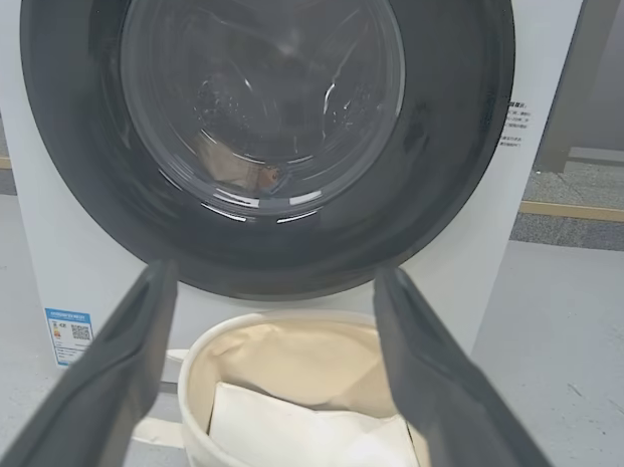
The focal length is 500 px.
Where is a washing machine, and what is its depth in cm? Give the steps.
Pixel: (277, 37)
Edges: (2, 119), (545, 119)
Size in the image = 545 − 2 = 543 px
Physical size ≈ 59.0 cm
Depth = focal length × physical size / size in the image = 500 × 59.0 / 543 = 54.3 cm
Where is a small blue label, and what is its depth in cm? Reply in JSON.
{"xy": [67, 323], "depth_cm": 70.6}
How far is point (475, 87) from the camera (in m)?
0.46
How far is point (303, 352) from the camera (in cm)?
63.2
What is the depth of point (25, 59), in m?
0.50
